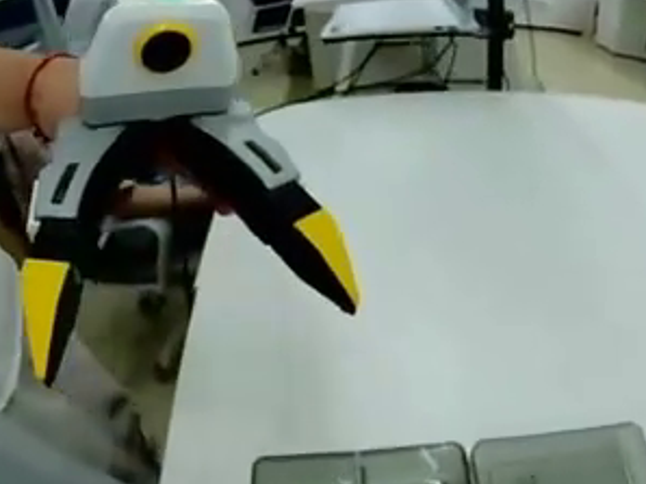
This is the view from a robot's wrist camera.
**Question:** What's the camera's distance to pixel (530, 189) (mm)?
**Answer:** 477 millimetres.

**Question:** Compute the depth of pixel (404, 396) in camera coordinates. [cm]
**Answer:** 29.5 centimetres.

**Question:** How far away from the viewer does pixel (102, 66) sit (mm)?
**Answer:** 179 millimetres.

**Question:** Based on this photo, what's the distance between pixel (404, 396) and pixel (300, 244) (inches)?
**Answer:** 5.9 inches.

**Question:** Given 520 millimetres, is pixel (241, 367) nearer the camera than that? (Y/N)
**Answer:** Y.

